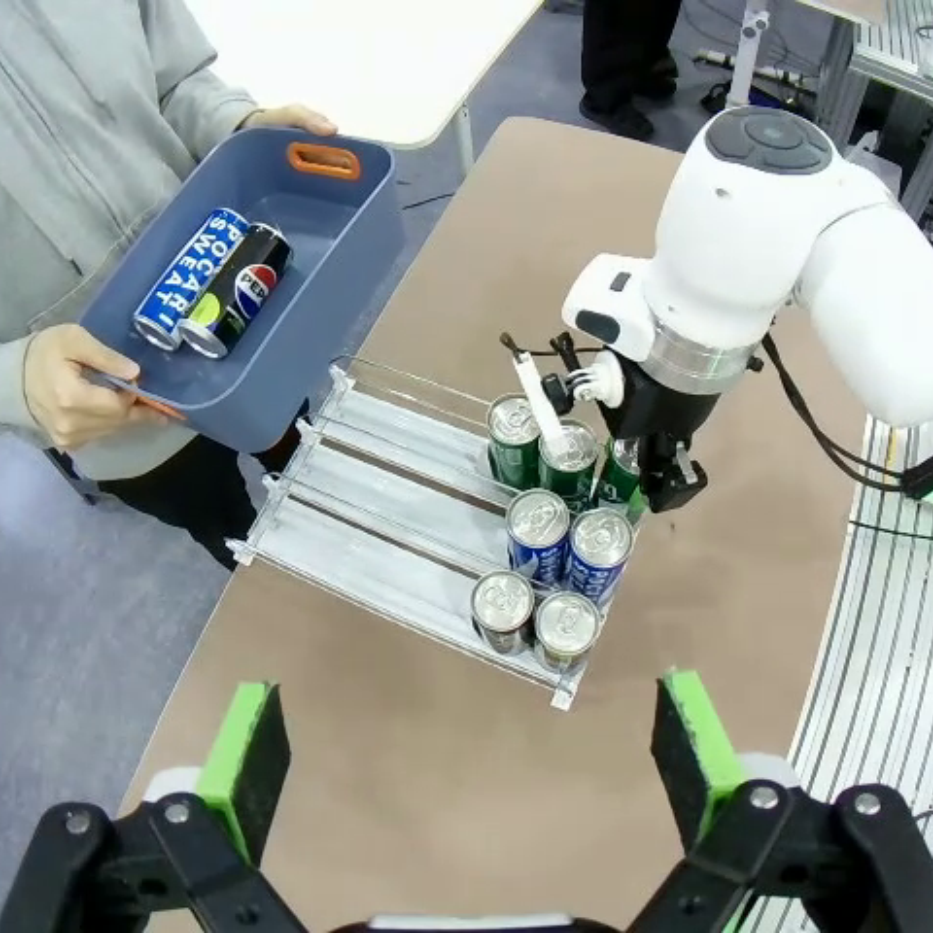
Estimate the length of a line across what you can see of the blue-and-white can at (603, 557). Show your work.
Real size ≈ 4.5 cm
Edges: (571, 543), (622, 565)
Size in pixels = sqrt((622 - 571)^2 + (565 - 543)^2) = 56 px
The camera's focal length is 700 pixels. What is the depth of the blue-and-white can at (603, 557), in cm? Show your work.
Depth = focal length * real size / size in pixels = 700 * 4.5 / 56 = 56.2 cm
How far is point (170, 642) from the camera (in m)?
1.59
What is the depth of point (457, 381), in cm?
79.5
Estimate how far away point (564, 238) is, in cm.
87.7
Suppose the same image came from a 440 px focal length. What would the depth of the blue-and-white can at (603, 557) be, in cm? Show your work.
Depth = focal length * real size / size in pixels = 440 * 4.5 / 56 = 35.4 cm
